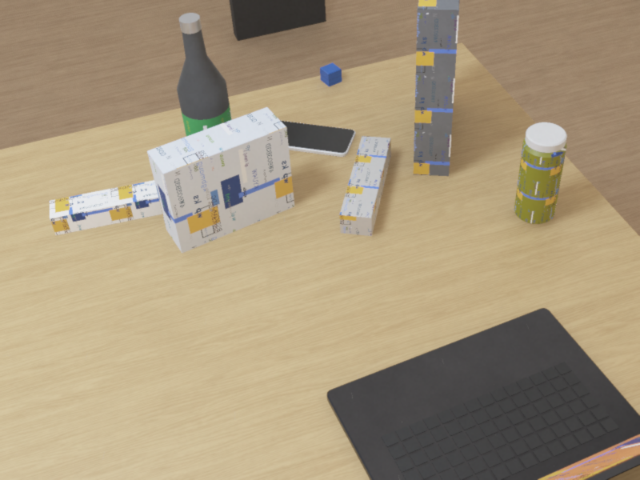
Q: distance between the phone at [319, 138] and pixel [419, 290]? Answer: 39 centimeters
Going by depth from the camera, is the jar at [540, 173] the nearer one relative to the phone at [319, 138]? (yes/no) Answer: Yes
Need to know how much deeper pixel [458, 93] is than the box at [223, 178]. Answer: 32 centimeters
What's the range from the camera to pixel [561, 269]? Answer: 123 centimeters
